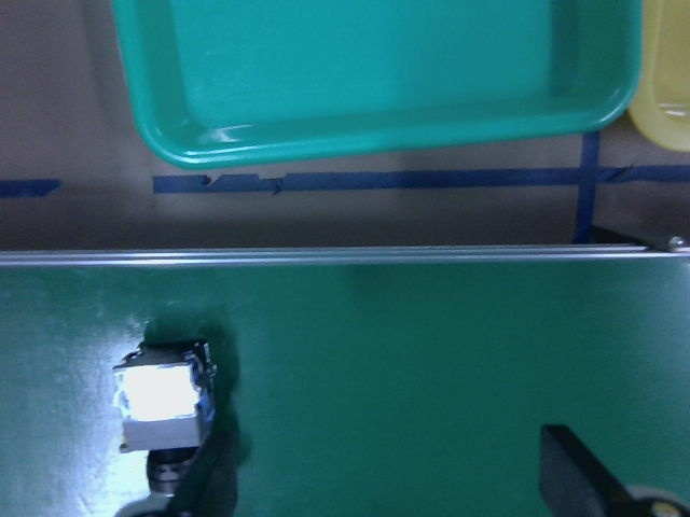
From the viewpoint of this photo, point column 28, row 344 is 228 mm away.
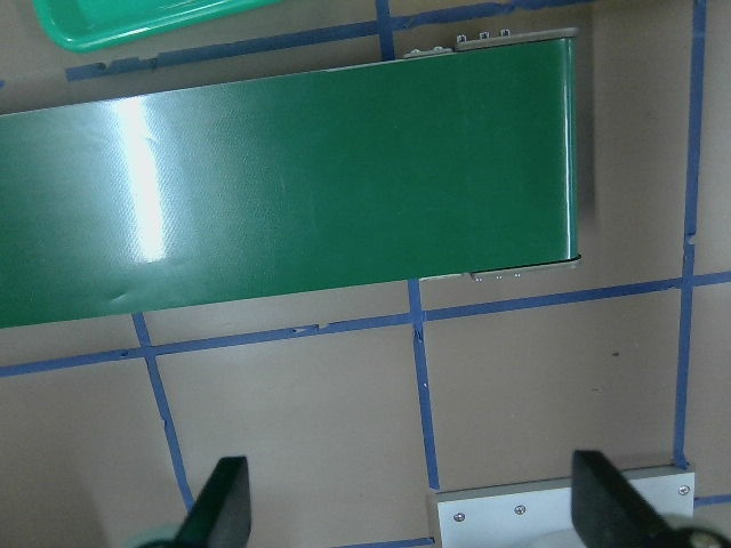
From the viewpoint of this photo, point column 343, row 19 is 399 mm away.
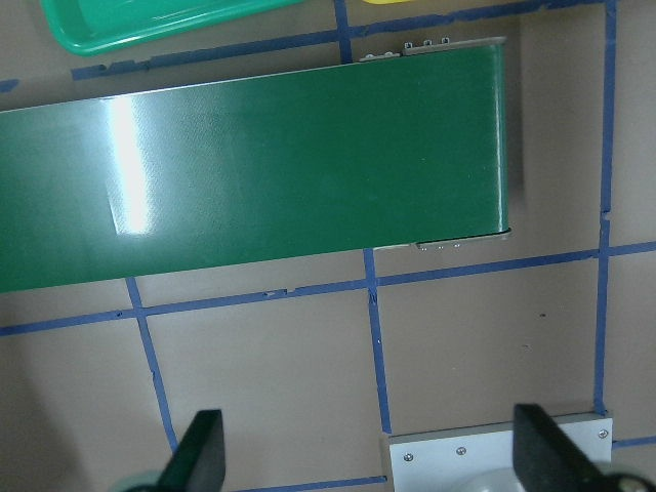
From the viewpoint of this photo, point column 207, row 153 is 383 mm away.
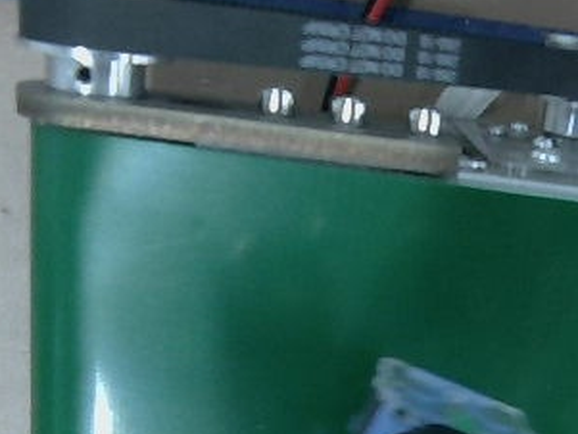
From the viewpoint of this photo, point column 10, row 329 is 256 mm away.
